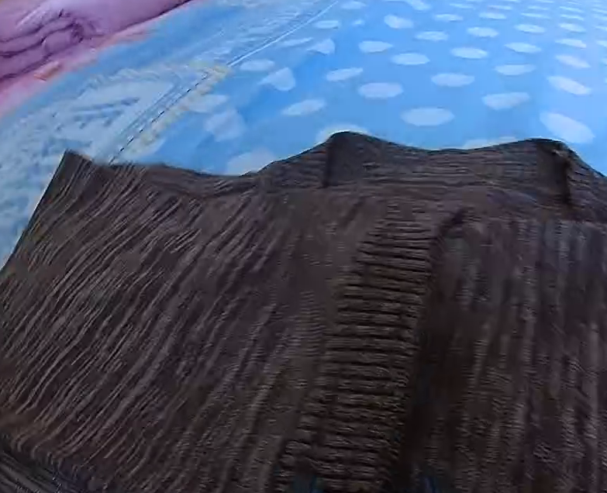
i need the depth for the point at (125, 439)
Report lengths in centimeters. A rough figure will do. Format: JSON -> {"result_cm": 14}
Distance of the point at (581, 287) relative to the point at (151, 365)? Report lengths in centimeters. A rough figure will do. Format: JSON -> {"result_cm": 16}
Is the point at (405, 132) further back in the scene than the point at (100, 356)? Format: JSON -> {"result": true}
